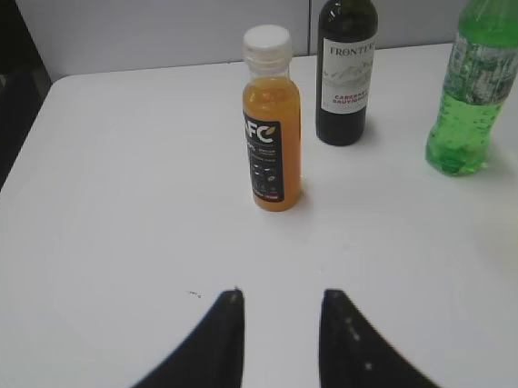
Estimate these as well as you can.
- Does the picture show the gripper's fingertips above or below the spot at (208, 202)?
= below
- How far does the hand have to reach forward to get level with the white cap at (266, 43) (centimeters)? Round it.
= 26
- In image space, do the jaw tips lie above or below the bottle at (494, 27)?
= below
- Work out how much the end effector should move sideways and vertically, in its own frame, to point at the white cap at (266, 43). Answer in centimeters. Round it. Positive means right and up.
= [-1, 7]
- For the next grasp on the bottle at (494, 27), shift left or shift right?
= right
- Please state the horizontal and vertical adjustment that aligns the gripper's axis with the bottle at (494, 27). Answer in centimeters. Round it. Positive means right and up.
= [18, 8]
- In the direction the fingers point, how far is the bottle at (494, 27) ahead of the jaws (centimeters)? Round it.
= 29
